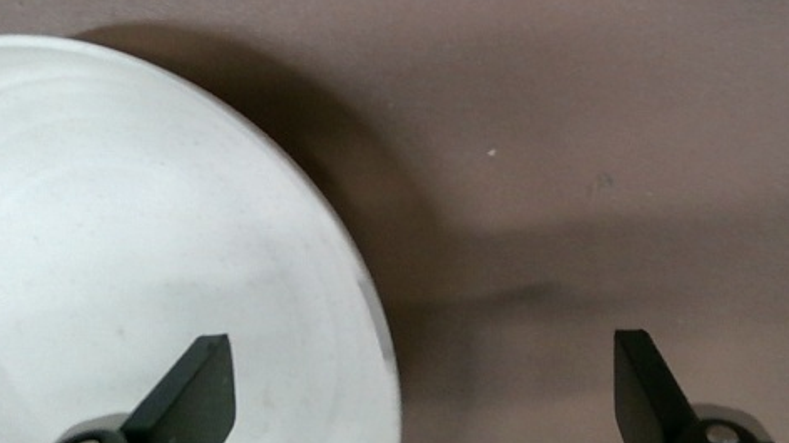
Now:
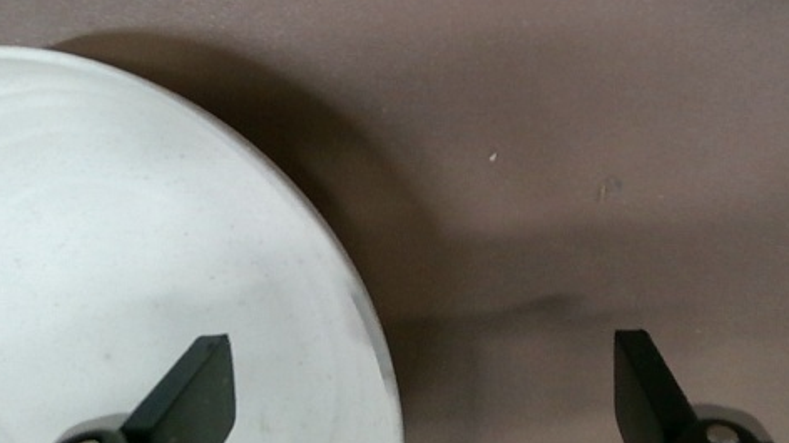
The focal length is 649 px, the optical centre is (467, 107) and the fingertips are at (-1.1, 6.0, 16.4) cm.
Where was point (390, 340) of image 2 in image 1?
[391, 322]
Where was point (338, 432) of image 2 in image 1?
[338, 408]
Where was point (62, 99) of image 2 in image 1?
[84, 86]
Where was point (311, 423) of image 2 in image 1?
[313, 400]
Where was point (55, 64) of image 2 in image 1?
[80, 53]
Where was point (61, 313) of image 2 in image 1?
[76, 290]
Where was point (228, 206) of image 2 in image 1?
[239, 191]
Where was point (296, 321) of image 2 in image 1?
[302, 303]
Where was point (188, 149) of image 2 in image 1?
[202, 137]
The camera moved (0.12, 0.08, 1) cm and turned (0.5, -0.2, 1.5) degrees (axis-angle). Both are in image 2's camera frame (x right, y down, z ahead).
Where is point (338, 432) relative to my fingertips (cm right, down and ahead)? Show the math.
Same point in image 1: (338, 408)
Lens distortion: small
Without the rotation = (338, 408) rotated by (-0.5, 0.2, -1.5) degrees = (348, 418)
Parallax in y = 418 - 432 = -14 px
Pixels from centre = 418 - 107 = 311 px
Depth = (focal length · move down - pixels from centre · move ahead) / parallax = (649 · 0.08 - 311 · 1) / (-14) = (51.92 - 311) / (-14) = -259.08 / (-14) = 18.5 cm
Right of the camera = (x - centre x) · depth / focal length = (338 - 467) · 18.5 / 649 = -3.7 cm
Down from the camera = (y - centre y) · depth / focal length = (432 - 107) · 18.5 / 649 = 9.3 cm
From the fingertips = (right, down, depth) - fingertips = (-3.7, 9.3, 18.5) - (-1.1, 6.0, 16.4) = (-2.6, 3.3, 2.1) cm
Would closing now pinch that exact spot? no
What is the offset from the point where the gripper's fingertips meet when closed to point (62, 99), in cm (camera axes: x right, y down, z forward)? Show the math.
Same point in image 1: (84, 86)
Lens distortion: small
Without the rotation = (84, 86) rotated by (-0.5, 0.2, -1.5) degrees = (87, 102)
Parallax in x = 87 - 62 = 25 px
Pixels from centre = 87 - 467 = -380 px
Depth = (focal length · move right - pixels from centre · move ahead) / parallax = (649 · 0.12 - (-380) · 1) / 25 = (77.88 - (-380)) / 25 = 457.88 / 25 = 18.3 cm
Right of the camera = (x - centre x) · depth / focal length = (62 - 467) · 18.3 / 649 = -11.4 cm
Down from the camera = (y - centre y) · depth / focal length = (99 - 107) · 18.3 / 649 = -0.2 cm
From the fingertips = (right, down, depth) - fingertips = (-11.4, -0.2, 18.3) - (-1.1, 6.0, 16.4) = (-10.3, -6.2, 1.9) cm
Would closing now pinch that exact spot? no
